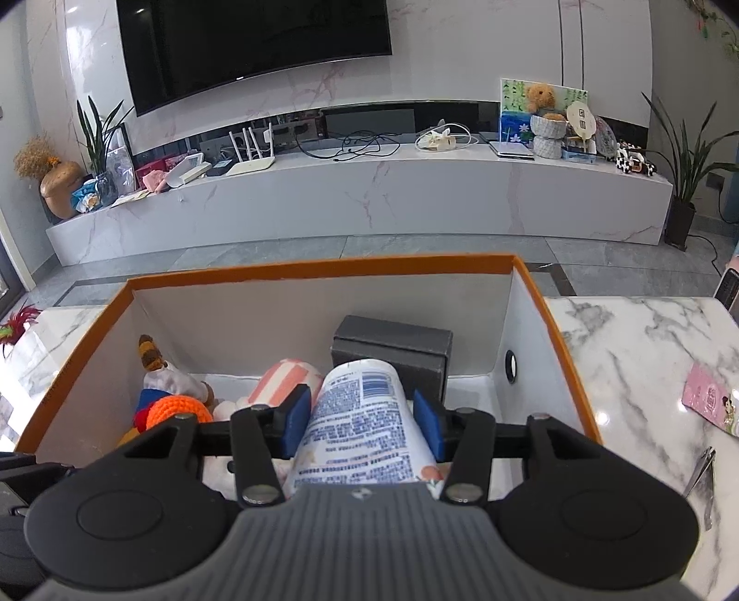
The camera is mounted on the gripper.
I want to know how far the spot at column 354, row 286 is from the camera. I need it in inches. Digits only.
9.4
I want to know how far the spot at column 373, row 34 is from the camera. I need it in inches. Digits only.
40.1
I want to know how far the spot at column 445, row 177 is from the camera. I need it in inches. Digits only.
50.9
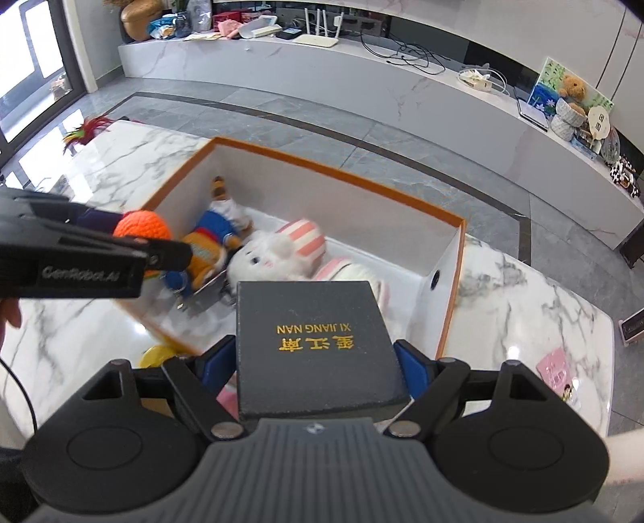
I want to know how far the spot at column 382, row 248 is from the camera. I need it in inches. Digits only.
14.2
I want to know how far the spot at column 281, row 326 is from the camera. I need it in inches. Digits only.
4.8
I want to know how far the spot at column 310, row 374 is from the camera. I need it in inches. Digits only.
4.2
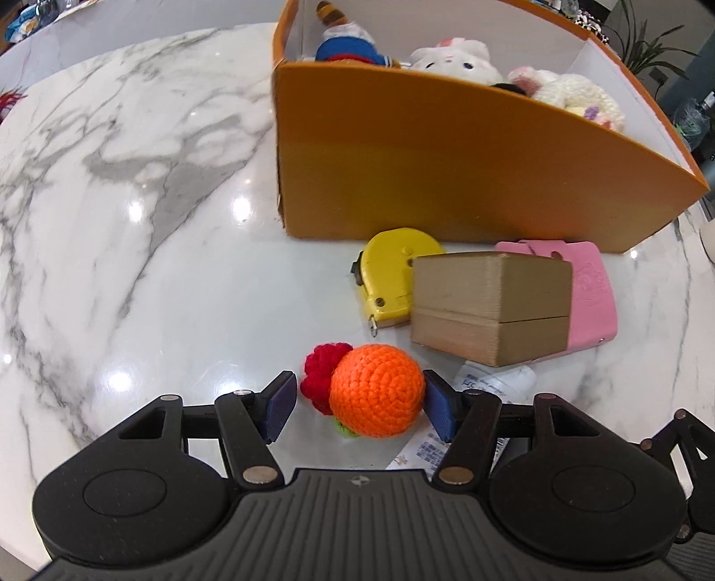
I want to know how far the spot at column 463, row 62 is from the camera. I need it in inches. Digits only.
6.7
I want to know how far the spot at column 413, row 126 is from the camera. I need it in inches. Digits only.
4.4
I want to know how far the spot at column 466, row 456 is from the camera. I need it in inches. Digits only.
2.5
